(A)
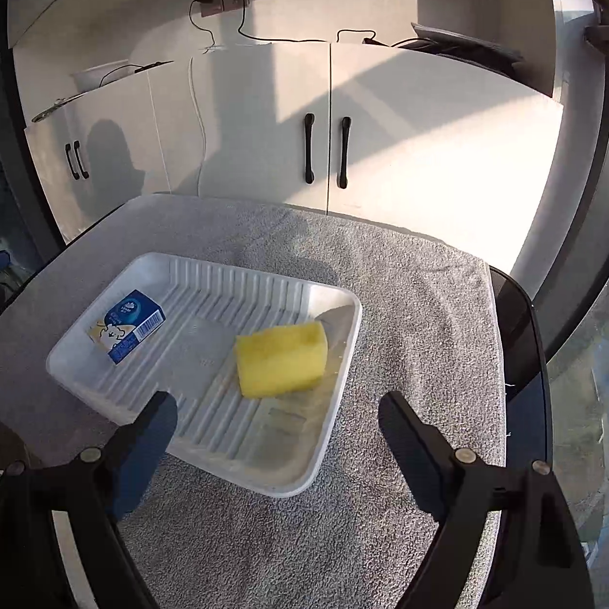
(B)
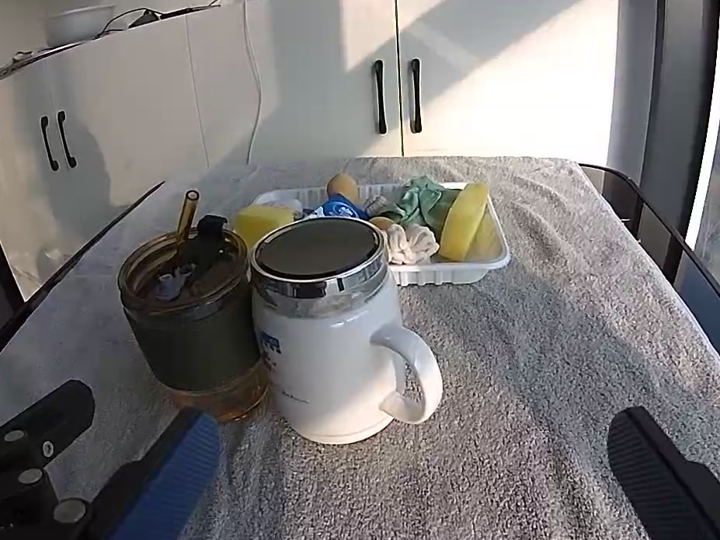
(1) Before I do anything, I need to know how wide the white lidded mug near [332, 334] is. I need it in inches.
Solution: 3.2
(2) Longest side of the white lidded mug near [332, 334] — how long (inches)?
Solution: 5.5
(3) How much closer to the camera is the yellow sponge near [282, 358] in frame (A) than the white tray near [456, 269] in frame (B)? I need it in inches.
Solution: 8.0
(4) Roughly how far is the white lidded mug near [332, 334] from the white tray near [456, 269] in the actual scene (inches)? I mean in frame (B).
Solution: 7.3
